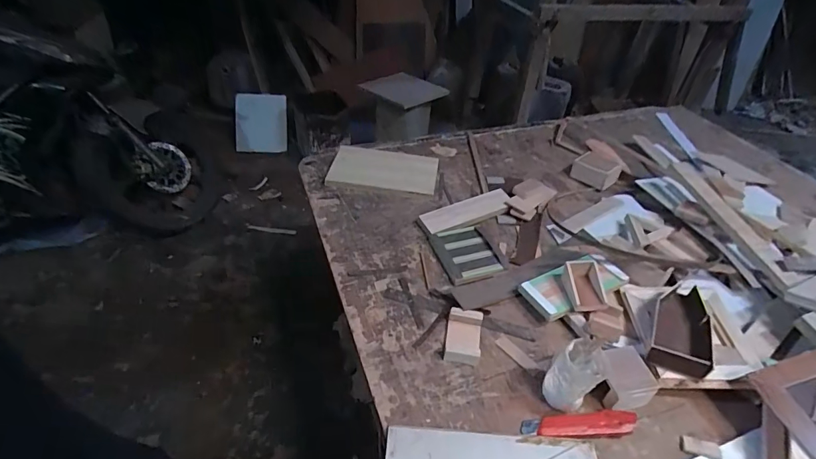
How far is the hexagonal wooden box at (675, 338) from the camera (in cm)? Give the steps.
Edge pixels: (694, 286), (694, 378)
True span across the view: about 13.7 cm
Apparent span = 378 - 286 = 92 px
Focal length: about 430 px
Distance from the camera = focal length * true span / apparent span = 430 * 13.7 / 92 = 64.0 cm
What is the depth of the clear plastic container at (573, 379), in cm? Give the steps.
Edge pixels: (599, 346), (548, 404)
True span across the view: about 10.3 cm
Apparent span = sqrt((599 - 548)^2 + (404 - 346)^2) = 77 px
Distance from the camera = focal length * true span / apparent span = 430 * 10.3 / 77 = 57.5 cm
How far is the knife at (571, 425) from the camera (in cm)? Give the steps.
Edge pixels: (520, 427), (637, 421)
True span across the view: about 15.5 cm
Apparent span = sqrt((637 - 520)^2 + (427 - 421)^2) = 117 px
Distance from the camera = focal length * true span / apparent span = 430 * 15.5 / 117 = 57.0 cm
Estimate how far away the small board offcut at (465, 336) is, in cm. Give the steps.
Edge pixels: (468, 310), (460, 363)
True span across the view: about 8.2 cm
Apparent span = sqrt((468 - 460)^2 + (363 - 310)^2) = 54 px
Distance from the camera = focal length * true span / apparent span = 430 * 8.2 / 54 = 65.3 cm
